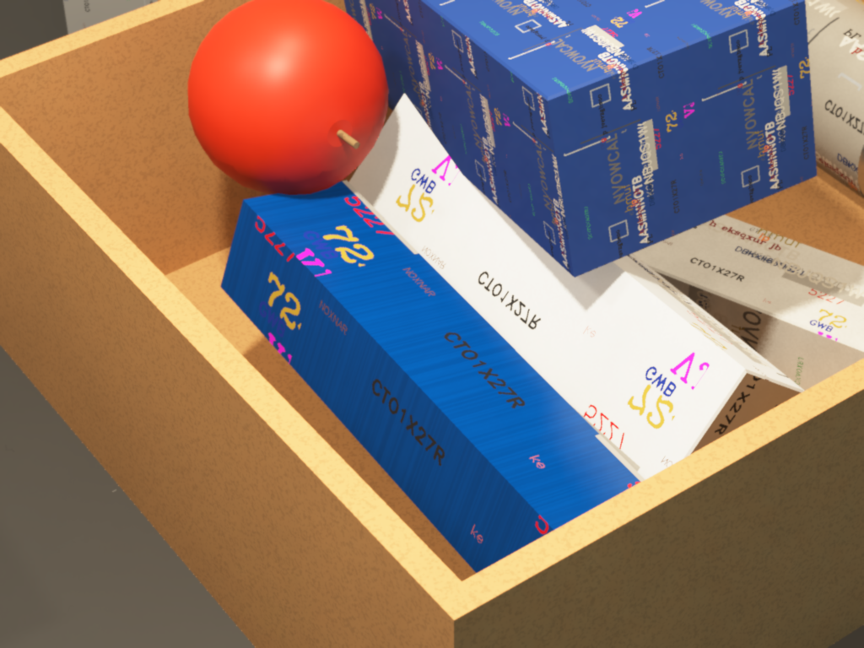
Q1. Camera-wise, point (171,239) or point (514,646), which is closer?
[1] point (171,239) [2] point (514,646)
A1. 2

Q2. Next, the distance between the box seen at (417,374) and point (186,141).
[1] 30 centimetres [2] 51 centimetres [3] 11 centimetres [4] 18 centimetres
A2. 4

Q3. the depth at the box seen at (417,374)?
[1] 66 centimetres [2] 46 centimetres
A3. 1

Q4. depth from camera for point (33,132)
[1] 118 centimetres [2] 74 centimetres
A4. 2

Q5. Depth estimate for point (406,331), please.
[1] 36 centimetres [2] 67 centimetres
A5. 2

